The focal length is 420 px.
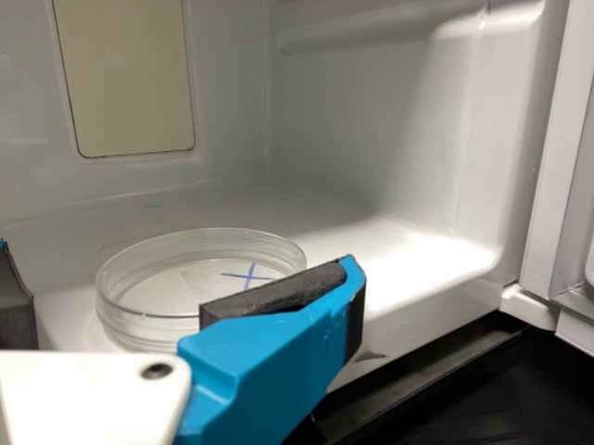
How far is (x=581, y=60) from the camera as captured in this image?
0.629 feet

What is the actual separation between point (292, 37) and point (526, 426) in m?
0.339

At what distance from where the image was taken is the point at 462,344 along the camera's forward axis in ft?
0.789

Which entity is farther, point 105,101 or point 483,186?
point 105,101

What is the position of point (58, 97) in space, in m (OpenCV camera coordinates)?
(-0.188, -0.097, 0.335)

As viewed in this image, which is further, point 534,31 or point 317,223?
point 317,223

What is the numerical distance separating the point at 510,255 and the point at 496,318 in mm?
46

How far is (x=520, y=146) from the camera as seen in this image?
0.721ft

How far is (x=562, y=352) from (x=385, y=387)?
13.6 cm

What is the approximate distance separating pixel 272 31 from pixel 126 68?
140 millimetres

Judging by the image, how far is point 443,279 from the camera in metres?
0.222

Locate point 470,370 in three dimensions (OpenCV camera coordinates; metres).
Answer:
(0.097, 0.083, 0.231)

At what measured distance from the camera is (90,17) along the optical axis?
1.090 ft

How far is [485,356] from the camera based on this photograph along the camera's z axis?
237 mm

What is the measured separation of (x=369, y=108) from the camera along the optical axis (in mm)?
309

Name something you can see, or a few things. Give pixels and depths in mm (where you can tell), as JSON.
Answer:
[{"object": "petri dish", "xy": [186, 269]}, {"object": "incubator", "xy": [418, 251], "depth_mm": 257}]

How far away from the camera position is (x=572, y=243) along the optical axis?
21.1 centimetres
